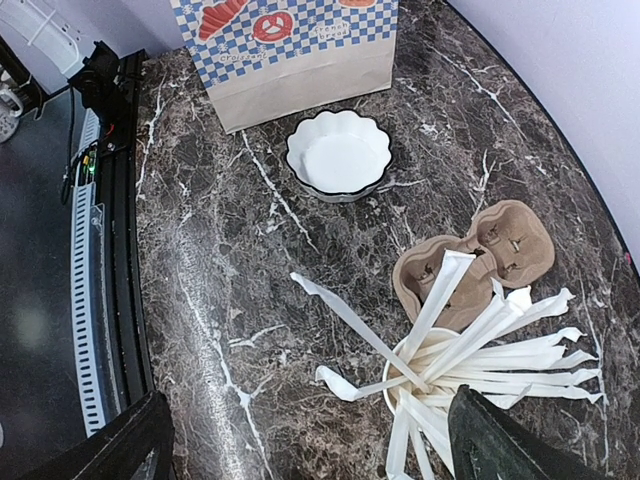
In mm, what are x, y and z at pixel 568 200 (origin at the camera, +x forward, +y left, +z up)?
(420, -395, 62)

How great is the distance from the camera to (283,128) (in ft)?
1.641

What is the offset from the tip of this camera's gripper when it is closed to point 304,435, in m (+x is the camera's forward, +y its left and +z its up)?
(0.246, 0.008, -0.165)

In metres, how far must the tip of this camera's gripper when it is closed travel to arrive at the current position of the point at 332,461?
0.303

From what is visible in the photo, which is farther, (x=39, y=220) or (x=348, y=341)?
(x=39, y=220)

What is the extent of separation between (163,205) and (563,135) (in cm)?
67.7

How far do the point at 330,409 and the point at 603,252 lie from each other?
1.486 feet

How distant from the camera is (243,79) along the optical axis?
41.7 centimetres

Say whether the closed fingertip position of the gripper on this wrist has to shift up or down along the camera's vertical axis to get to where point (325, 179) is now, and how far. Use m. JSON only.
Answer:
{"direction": "up", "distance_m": 0.133}

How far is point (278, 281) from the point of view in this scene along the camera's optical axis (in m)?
0.411

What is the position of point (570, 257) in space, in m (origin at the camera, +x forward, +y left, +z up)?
(0.388, -0.367, -0.024)

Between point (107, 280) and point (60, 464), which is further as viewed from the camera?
point (107, 280)

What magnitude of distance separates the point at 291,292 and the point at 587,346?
407mm

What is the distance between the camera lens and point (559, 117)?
47.8 centimetres

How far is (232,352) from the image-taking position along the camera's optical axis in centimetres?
38.2

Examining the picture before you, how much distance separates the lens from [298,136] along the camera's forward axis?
451 mm

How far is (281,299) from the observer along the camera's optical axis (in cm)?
40.2

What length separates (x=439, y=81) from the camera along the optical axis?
1.713ft

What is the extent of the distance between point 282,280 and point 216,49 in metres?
0.294

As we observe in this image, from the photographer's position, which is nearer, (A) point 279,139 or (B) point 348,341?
(B) point 348,341

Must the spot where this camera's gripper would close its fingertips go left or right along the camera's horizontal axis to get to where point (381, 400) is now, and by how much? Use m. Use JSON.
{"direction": "right", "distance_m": 0.078}

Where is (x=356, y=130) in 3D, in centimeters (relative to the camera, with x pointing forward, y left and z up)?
(46.4, -6.4, 15.6)

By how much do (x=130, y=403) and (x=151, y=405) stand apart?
37.4 centimetres

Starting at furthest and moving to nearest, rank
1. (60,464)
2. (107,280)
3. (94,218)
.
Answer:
(94,218) > (107,280) > (60,464)

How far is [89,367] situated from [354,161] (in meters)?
0.465

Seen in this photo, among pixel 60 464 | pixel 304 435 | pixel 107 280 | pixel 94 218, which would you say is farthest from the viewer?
pixel 94 218

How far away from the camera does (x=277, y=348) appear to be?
38.0 cm
